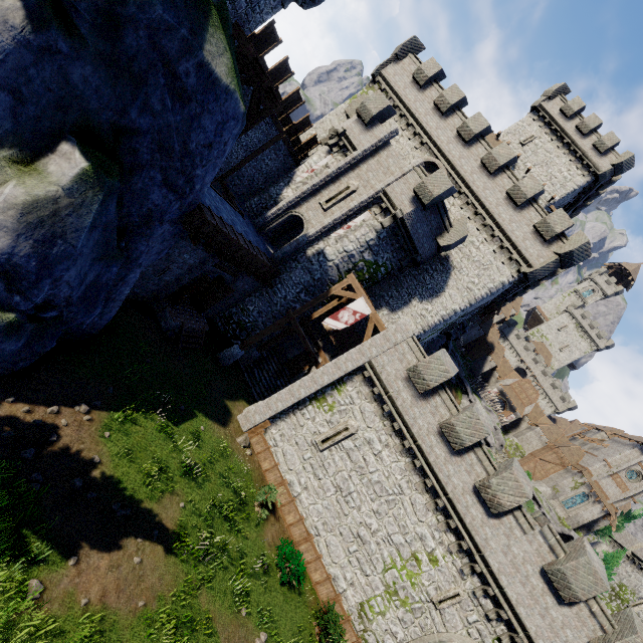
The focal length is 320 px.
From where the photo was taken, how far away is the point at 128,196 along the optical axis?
31.9ft

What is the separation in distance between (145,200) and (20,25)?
4.44 m

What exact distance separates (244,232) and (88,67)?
36.0 feet

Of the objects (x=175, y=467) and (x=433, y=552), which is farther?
(x=433, y=552)

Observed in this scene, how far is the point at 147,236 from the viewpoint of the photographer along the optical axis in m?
11.3

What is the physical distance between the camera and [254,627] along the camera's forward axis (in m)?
12.0

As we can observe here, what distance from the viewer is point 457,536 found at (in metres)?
15.4

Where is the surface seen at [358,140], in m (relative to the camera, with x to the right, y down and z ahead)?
(2.40, -11.87, 21.05)

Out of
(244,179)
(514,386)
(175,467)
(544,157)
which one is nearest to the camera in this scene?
(175,467)

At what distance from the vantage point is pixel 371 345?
17.0 m

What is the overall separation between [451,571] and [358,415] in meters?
8.22

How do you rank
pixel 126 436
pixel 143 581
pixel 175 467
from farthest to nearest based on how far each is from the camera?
pixel 175 467 → pixel 126 436 → pixel 143 581

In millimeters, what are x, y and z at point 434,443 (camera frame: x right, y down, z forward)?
(5515, 5956, 15688)

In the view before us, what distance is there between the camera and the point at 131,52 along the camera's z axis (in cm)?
800

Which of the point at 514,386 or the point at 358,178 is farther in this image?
the point at 514,386

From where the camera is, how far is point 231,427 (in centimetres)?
1734

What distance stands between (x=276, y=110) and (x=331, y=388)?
45.4ft

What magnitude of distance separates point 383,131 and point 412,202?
5.32 meters

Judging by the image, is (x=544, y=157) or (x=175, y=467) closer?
(x=175, y=467)

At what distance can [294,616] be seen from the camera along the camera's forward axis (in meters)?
14.2

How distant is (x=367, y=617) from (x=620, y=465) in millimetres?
51231

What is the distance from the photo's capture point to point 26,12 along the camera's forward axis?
6.29 metres

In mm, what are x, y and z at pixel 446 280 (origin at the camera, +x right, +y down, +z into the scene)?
(8894, -2893, 22859)
